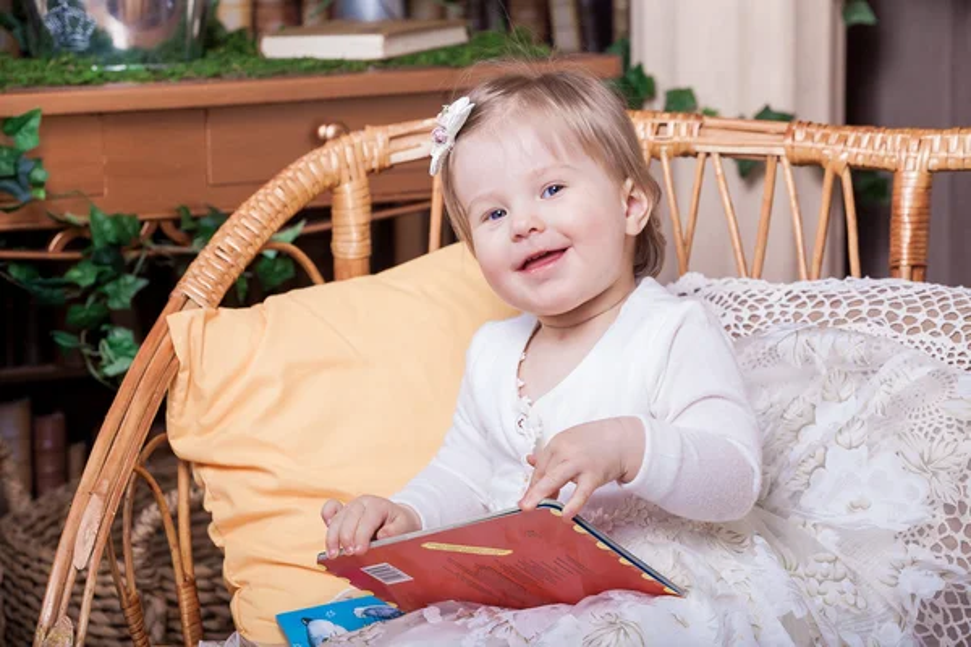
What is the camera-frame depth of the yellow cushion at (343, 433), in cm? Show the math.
Edges: (276, 295), (276, 645)
Actual size across the view ≈ 26.7 cm
Apparent size = 645 − 295 = 350 px
Focal length ≈ 2210 px
Depth = focal length × actual size ÷ apparent size = 2210 × 26.7 ÷ 350 = 168.6 cm
